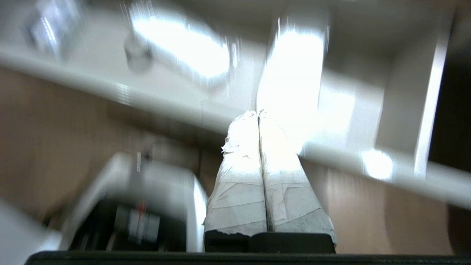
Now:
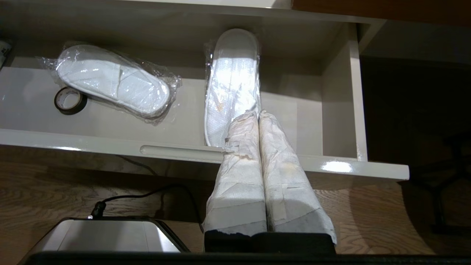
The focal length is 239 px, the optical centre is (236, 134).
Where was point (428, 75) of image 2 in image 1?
out of view
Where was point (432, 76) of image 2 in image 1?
out of view
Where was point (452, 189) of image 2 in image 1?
out of view
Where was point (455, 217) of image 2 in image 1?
out of view
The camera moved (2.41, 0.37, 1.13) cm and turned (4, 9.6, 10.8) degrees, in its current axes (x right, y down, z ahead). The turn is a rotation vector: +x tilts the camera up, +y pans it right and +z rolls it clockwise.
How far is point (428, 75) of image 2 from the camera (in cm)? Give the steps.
Same point in image 1: out of view, so can't triangulate
Depth by eye ≈ 92.4 cm
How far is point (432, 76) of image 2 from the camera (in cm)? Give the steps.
Same point in image 1: out of view, so can't triangulate
Depth by eye ≈ 92.3 cm
